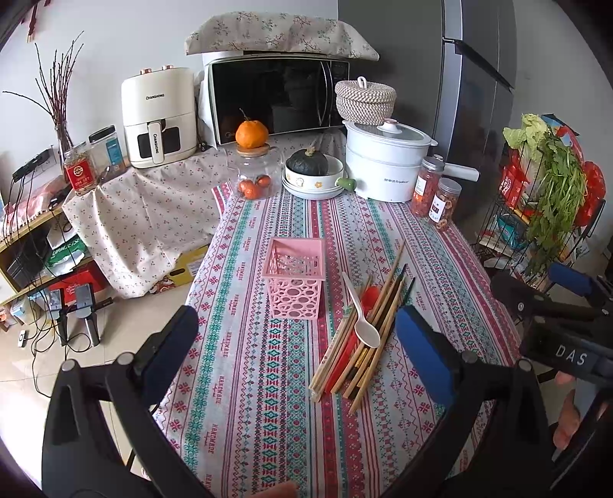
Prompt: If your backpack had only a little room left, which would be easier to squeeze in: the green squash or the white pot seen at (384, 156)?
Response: the green squash

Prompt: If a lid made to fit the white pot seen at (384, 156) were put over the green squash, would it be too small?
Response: no

